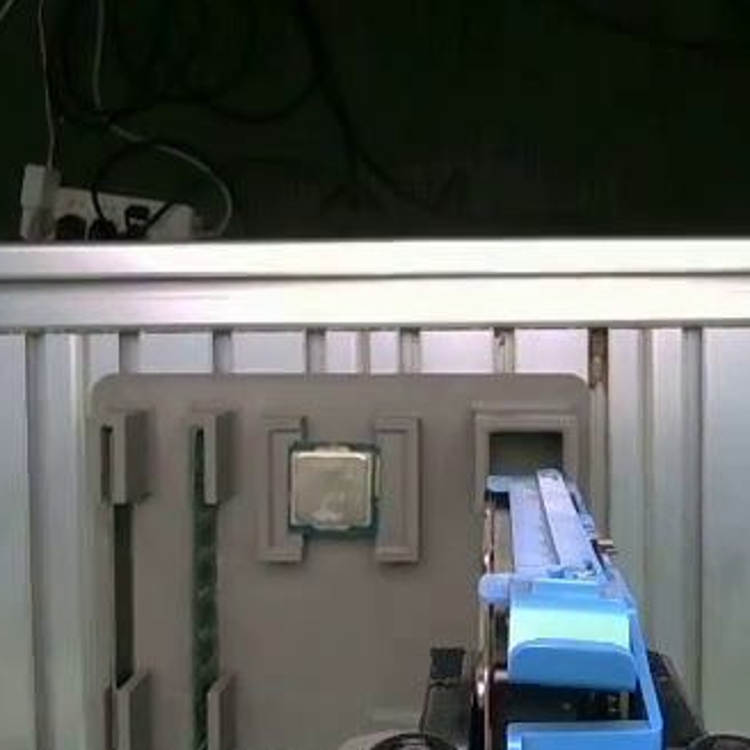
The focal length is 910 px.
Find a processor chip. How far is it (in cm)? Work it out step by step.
Pixel: (332, 476)
Opposite edges: (333, 444), (333, 533)
Size in the image = 533 - 444 = 89 px
Actual size ≈ 3.6 cm
Depth = focal length × actual size / size in the image = 910 × 3.6 / 89 = 36.8 cm
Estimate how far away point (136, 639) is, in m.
0.377
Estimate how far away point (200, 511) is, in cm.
35.5
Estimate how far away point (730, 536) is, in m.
0.387
